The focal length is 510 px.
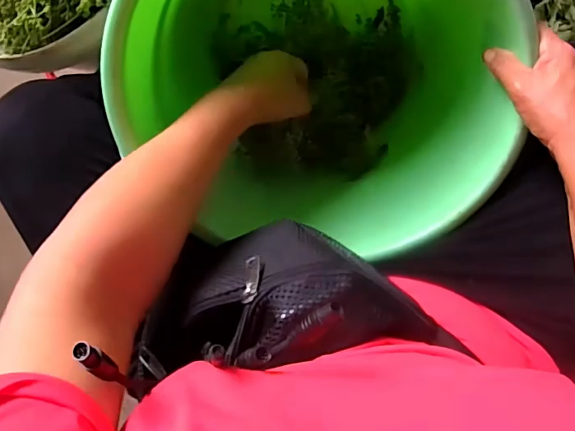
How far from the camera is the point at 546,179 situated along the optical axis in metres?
0.416

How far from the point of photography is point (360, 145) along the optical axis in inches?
21.50

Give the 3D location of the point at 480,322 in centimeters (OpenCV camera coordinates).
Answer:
(14.6, 7.8, 35.5)

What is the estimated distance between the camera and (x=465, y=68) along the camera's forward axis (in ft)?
1.555

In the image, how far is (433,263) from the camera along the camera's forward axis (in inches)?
16.25

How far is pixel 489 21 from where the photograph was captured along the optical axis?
0.390 metres

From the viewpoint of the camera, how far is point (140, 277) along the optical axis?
0.961 ft

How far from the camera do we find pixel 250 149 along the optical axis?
1.769 feet

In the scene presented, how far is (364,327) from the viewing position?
0.309 m

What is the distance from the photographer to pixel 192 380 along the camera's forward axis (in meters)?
0.232
